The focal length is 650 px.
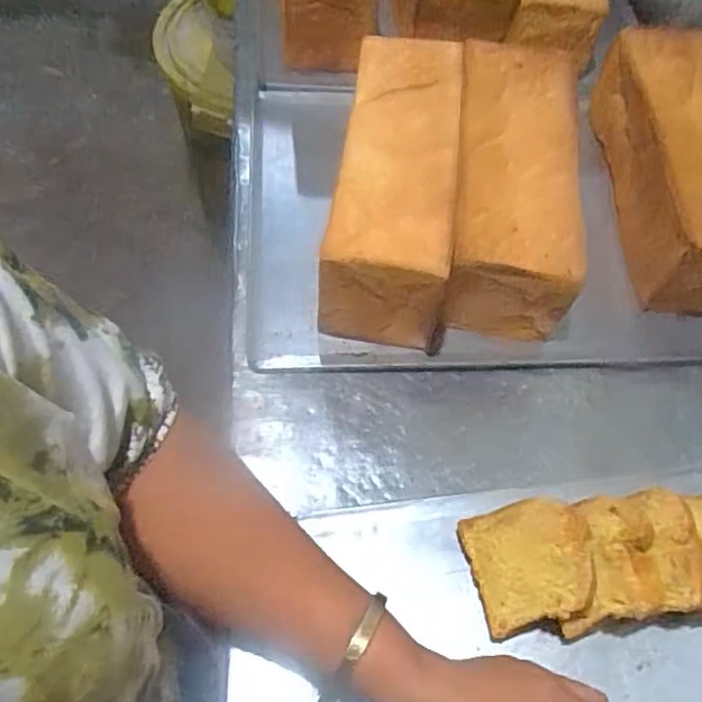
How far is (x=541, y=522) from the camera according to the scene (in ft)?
1.376

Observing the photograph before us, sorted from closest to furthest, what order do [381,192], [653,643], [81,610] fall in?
[81,610], [653,643], [381,192]

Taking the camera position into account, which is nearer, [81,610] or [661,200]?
[81,610]

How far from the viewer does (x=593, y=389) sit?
1.756ft

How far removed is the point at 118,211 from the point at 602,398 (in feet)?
5.960

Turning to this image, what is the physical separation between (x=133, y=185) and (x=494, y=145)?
1.685m

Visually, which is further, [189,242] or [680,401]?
[189,242]

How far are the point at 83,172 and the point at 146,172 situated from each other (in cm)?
21.2

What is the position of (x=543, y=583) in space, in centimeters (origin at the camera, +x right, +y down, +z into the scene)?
(12.0, 14.5, 40.8)

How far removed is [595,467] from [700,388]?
0.426 ft

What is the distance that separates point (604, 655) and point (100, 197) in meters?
1.999

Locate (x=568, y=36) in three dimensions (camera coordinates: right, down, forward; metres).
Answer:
(0.232, -0.334, 0.696)

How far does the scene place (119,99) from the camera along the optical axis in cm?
202.7

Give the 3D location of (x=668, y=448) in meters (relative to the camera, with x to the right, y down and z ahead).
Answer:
(0.249, 0.077, 0.512)

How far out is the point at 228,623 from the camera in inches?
13.82

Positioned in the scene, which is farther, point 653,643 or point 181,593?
point 653,643

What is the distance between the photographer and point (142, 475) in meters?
0.338

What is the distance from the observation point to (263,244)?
592 mm

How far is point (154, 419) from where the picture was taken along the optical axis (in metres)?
0.340

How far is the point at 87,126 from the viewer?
2021 millimetres

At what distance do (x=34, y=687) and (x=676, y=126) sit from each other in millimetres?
624

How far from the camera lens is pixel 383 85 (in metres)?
0.568

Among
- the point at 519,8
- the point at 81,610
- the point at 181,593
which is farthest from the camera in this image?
the point at 519,8
